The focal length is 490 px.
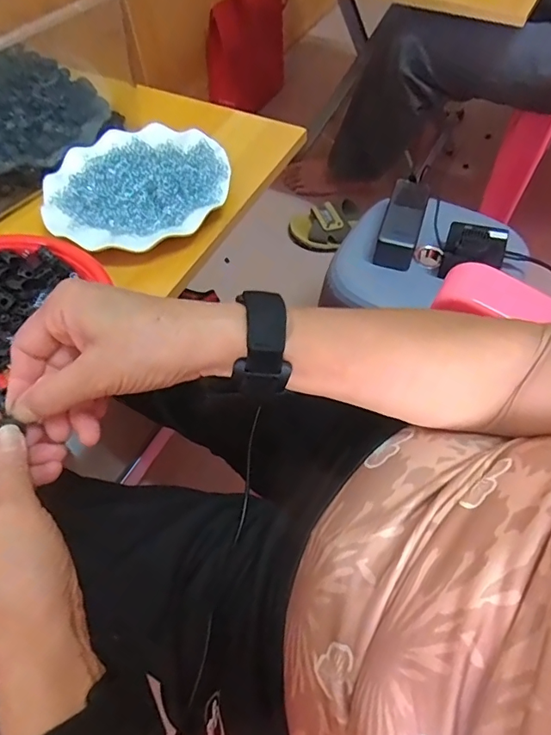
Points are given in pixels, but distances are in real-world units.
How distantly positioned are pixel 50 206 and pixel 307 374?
0.339m

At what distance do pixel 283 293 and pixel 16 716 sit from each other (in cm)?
86.5

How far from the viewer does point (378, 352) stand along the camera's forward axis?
11.62 inches

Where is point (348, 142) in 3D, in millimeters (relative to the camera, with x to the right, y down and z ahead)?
(166, -513, 1119)

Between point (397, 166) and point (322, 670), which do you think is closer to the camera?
point (322, 670)

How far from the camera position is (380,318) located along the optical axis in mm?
306

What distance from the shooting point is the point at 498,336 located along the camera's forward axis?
0.299 meters

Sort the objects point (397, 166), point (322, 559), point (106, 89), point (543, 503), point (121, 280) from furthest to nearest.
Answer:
point (397, 166) → point (106, 89) → point (121, 280) → point (322, 559) → point (543, 503)

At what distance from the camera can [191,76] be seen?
1340 millimetres

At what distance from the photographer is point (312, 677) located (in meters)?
0.292

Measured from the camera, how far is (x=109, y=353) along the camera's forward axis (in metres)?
0.256

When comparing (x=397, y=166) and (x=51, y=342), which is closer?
(x=51, y=342)

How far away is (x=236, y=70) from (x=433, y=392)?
140.0cm

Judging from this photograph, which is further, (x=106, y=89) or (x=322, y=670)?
(x=106, y=89)

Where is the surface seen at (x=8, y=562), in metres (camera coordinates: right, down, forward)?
(-0.125, 0.091, 0.229)

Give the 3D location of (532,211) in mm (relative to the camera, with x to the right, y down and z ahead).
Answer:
(645, -392, 1233)

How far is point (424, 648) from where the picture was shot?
0.233 m

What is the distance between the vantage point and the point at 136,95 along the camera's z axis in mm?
599

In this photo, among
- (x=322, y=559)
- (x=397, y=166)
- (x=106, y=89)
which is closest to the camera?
(x=322, y=559)

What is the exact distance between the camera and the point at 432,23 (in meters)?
0.777

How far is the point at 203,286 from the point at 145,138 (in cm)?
47.7

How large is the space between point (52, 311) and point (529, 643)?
27.8 centimetres

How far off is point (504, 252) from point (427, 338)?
1.537 ft
